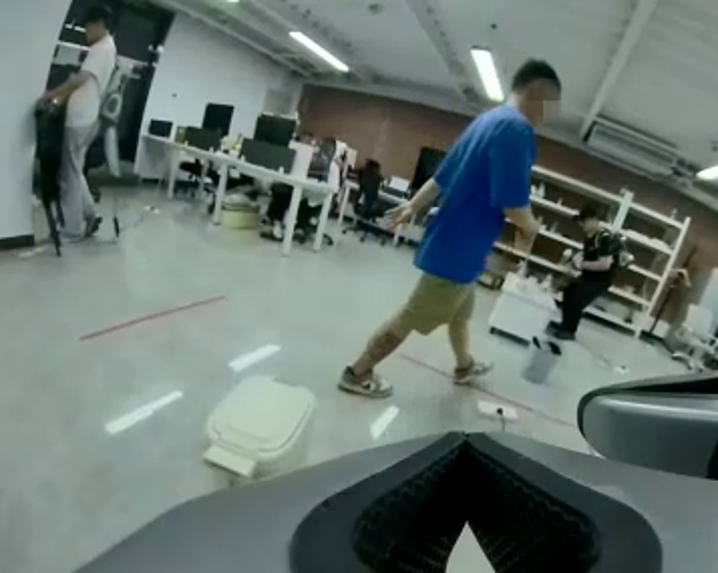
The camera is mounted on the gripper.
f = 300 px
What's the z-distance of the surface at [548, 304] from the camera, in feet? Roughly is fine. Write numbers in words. Seven feet.
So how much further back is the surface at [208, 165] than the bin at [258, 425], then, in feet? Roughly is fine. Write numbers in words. Thirteen feet.
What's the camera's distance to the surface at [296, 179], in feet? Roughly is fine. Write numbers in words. Nine feet.
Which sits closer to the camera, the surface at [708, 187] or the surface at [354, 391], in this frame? The surface at [354, 391].
